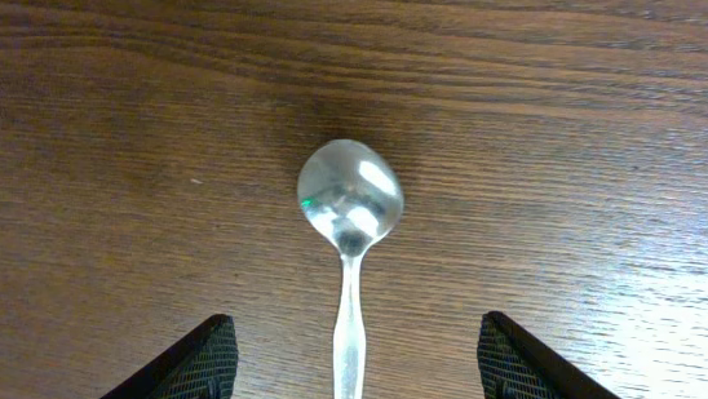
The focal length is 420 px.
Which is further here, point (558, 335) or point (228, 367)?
point (558, 335)

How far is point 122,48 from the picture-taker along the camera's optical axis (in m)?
0.11

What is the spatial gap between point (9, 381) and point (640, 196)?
0.22 metres

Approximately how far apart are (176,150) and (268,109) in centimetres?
3.0

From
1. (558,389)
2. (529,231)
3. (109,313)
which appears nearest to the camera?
(558,389)

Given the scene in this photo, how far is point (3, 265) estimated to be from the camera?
0.464ft

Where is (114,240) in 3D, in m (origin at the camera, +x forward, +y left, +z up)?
(0.133, 0.075, -0.013)

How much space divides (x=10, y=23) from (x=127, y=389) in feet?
0.35

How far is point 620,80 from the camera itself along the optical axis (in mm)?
99

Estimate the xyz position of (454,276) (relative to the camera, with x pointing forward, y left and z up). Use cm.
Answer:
(12.4, -2.9, -2.3)

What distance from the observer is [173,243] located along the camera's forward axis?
0.428ft

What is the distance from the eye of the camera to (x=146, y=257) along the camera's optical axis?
0.13 metres

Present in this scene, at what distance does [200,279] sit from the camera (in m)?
0.13

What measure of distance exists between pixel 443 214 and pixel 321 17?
0.06 m

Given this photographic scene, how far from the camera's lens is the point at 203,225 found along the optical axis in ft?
0.42

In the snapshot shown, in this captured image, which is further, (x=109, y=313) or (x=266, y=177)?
(x=109, y=313)

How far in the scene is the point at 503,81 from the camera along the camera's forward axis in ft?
0.34

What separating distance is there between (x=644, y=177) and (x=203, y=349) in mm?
112

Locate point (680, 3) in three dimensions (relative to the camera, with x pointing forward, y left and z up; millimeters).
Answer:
(92, -74, 45)

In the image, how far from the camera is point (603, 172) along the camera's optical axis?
0.354ft

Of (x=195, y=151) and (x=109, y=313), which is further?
(x=109, y=313)

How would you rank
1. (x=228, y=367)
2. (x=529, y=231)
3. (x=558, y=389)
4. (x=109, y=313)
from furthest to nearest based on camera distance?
(x=109, y=313), (x=529, y=231), (x=228, y=367), (x=558, y=389)

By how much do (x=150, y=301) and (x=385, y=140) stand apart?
3.73 inches
